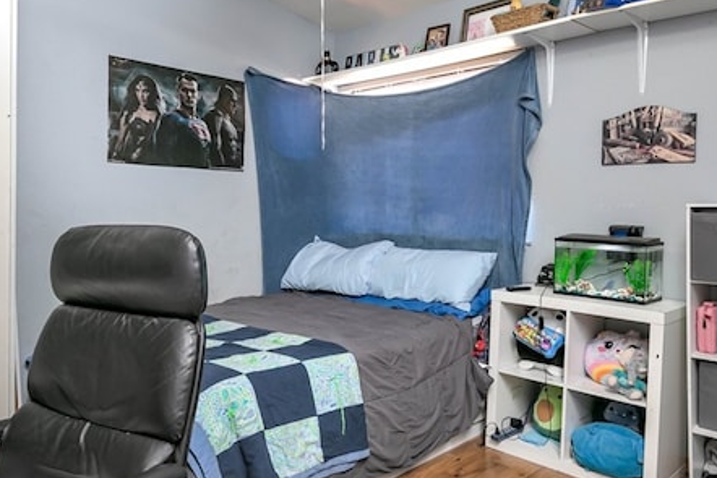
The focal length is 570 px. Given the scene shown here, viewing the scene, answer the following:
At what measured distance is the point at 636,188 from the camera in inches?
109

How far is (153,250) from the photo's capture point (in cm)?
133

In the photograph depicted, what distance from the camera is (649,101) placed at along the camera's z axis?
2.71 meters

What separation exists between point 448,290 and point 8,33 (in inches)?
88.9

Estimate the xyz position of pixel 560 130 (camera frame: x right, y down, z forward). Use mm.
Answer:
(1076, -583, 3022)

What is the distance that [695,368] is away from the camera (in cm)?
233

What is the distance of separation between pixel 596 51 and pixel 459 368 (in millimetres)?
1748

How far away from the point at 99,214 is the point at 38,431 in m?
1.69

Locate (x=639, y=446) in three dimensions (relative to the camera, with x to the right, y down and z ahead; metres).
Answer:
(1.15, 0.85, 2.38)

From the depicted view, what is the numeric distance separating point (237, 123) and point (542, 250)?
1979 mm

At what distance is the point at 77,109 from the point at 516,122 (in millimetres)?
2304

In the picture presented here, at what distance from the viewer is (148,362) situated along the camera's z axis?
4.24 ft

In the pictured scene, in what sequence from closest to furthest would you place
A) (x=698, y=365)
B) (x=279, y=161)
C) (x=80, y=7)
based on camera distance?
(x=698, y=365)
(x=80, y=7)
(x=279, y=161)

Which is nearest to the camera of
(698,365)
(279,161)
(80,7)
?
(698,365)

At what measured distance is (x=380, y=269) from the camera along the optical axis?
3.31 metres

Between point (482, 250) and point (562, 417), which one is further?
point (482, 250)

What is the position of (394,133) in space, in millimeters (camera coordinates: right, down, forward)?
(234, -682, 3622)

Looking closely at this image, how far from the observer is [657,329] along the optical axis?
2336mm

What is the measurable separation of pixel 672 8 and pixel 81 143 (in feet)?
9.36

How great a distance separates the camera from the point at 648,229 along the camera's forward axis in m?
2.74

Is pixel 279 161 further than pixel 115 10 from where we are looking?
Yes

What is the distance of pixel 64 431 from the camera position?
139cm

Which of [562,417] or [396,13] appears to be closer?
[562,417]
